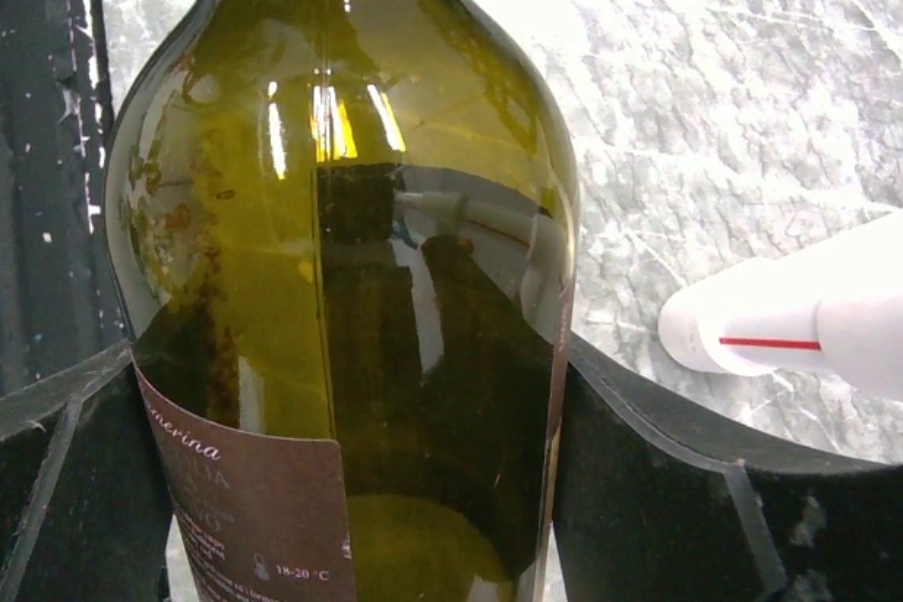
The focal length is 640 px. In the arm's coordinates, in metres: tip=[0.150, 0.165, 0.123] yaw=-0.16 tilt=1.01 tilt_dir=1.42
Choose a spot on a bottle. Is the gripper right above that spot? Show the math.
Bottle: at (341, 194)
Going straight down, the gripper lands at: (366, 328)
Gap right in the picture ≈ 0.002 m
Gap up in the picture ≈ 0.014 m
Picture right, in the arm's axes = (cos(yaw), sin(yaw)) = (cos(-0.16), sin(-0.16)) = (0.987, -0.159)
Picture up, in the arm's axes = (-sin(yaw), cos(yaw)) = (0.159, 0.987)
Move = gap right × picture right + gap up × picture up = 0.002 × (0.987, -0.159) + 0.014 × (0.159, 0.987) = (0.004, 0.013) m
Goal = tip + move = (0.150, 0.165) + (0.004, 0.013) = (0.154, 0.178) m
Distance to move = √(0.004² + 0.013²) = 0.014 m
Lined up (within 0.02 m)? 0.014 < 0.02, so yes
